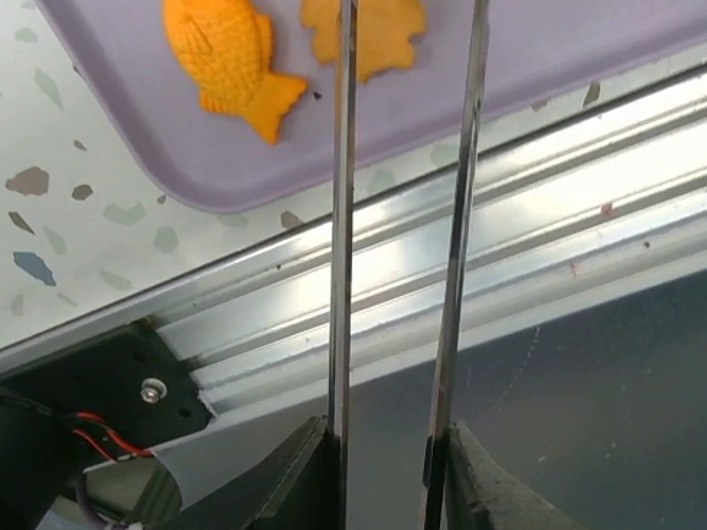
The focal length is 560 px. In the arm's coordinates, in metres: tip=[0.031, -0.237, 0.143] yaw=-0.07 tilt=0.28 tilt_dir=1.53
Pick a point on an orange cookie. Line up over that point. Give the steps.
Orange cookie: pixel (390, 18)
Where the gripper would land: (399, 237)
Offset right in the picture ~ -0.002 m
Offset up in the picture ~ 0.089 m
Picture right, in the arm's axes = (cos(yaw), sin(yaw)) = (cos(-0.07), sin(-0.07)) = (0.998, -0.070)
Picture up, in the arm's axes = (-sin(yaw), cos(yaw)) = (0.070, 0.998)
Move = offset right * picture right + offset up * picture up = -0.002 * (0.998, -0.070) + 0.089 * (0.070, 0.998) = (0.004, 0.089) m
New position = tip + move = (0.031, -0.237) + (0.004, 0.089) = (0.035, -0.148) m
Distance to move = sqrt(0.004**2 + 0.089**2) = 0.089 m
Lined up before the move (within 0.02 m)? 0.089 >= 0.02, so no
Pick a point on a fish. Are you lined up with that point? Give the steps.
Fish: pixel (221, 39)
Where the gripper would land: (399, 237)
Offset right in the picture ~ -0.062 m
Offset up in the picture ~ 0.082 m
Picture right, in the arm's axes = (cos(yaw), sin(yaw)) = (cos(-0.07), sin(-0.07)) = (0.998, -0.070)
Picture up, in the arm's axes = (-sin(yaw), cos(yaw)) = (0.070, 0.998)
Move = offset right * picture right + offset up * picture up = -0.062 * (0.998, -0.070) + 0.082 * (0.070, 0.998) = (-0.056, 0.086) m
New position = tip + move = (0.031, -0.237) + (-0.056, 0.086) = (-0.025, -0.151) m
Distance to move = sqrt((-0.056)**2 + 0.086**2) = 0.103 m
Lined up (within 0.02 m)? 0.103 >= 0.02, so no
